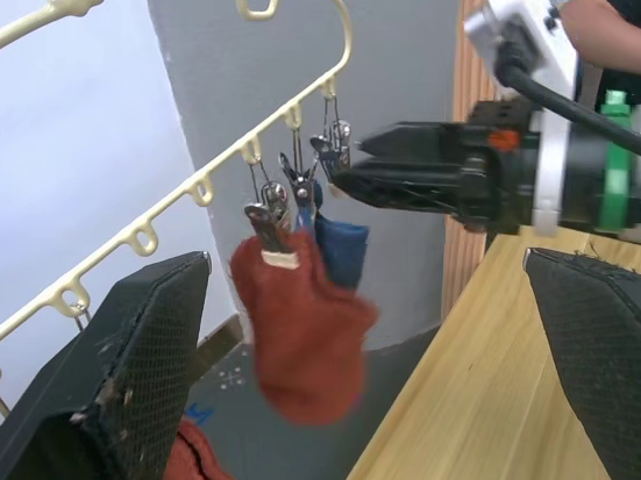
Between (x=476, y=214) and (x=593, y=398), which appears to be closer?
(x=593, y=398)

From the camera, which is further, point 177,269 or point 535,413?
point 535,413

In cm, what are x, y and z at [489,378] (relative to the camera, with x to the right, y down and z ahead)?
(14.2, 11.6, 38.3)

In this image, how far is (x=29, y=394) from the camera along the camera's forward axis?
0.06 metres

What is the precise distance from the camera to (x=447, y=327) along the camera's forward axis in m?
0.43

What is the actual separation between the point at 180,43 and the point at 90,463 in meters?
0.95

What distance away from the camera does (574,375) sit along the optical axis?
86 mm

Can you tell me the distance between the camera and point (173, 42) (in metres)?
0.88

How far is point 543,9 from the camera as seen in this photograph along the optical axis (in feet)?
0.55

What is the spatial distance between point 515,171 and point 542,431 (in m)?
0.24

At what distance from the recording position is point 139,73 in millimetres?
876

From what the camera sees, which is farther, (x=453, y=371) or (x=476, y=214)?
(x=453, y=371)

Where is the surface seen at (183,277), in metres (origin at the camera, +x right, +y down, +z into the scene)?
(-0.027, 0.007, 0.090)

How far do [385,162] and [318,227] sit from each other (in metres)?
0.06

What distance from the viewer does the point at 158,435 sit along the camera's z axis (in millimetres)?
73

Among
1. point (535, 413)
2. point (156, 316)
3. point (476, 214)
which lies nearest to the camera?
point (156, 316)

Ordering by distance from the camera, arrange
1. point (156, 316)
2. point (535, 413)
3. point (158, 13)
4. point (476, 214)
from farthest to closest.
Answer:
1. point (158, 13)
2. point (535, 413)
3. point (476, 214)
4. point (156, 316)

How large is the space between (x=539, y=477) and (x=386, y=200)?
0.24 m

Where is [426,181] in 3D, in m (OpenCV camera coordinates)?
(0.049, -0.027, 0.208)

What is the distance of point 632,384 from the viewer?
0.07 meters

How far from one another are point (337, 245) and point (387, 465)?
0.597 ft

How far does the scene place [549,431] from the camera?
34.0 centimetres

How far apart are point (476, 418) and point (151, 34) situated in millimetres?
867
